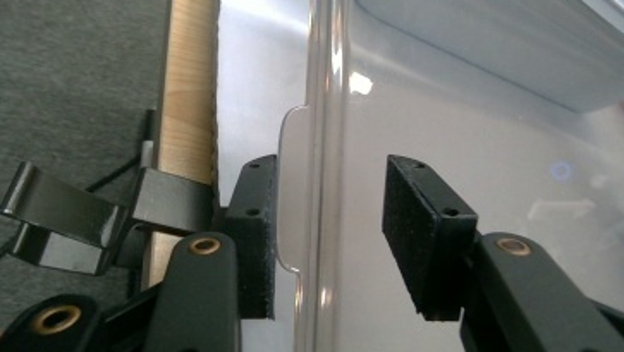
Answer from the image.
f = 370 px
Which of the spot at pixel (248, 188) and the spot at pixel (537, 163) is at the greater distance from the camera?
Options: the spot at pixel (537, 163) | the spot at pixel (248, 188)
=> the spot at pixel (537, 163)
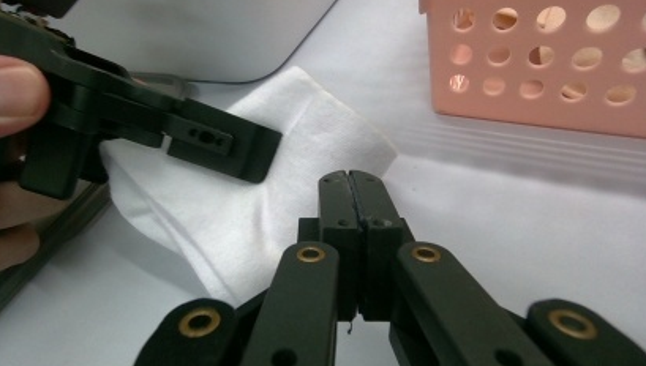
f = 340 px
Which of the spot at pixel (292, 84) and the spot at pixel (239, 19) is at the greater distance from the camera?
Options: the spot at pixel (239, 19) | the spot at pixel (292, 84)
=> the spot at pixel (239, 19)
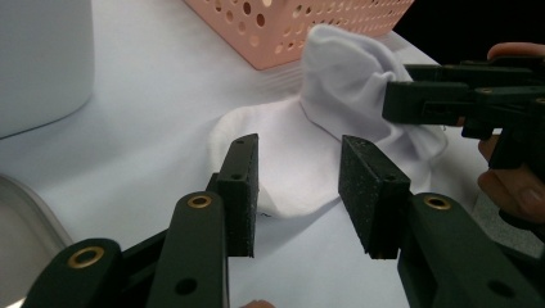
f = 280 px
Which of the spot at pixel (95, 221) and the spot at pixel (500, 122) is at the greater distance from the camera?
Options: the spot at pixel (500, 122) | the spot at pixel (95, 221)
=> the spot at pixel (500, 122)
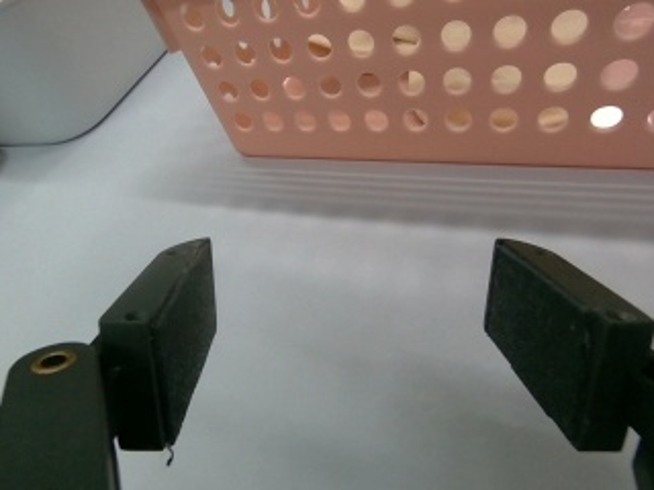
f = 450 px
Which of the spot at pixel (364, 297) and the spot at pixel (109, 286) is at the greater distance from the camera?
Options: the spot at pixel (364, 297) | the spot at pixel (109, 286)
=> the spot at pixel (109, 286)
